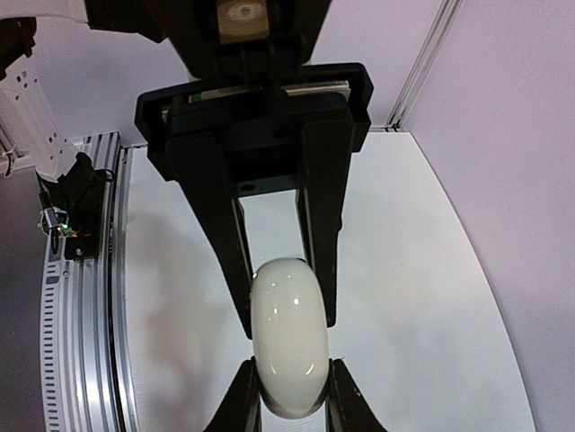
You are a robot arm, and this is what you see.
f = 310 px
- 3D dist the spot at [384, 208] to the spot at [156, 58]: 55.4 centimetres
- the spot at [428, 374] depth from viewpoint: 44.1 centimetres
- the spot at [30, 236] z distance from camera: 45.5 centimetres
- the spot at [189, 166] z distance from camera: 10.4 centimetres
- sensor-to-spot at [384, 208] distance: 61.9 centimetres
- farther item, the spot at [226, 37] vs the spot at [156, 58]: the spot at [156, 58]
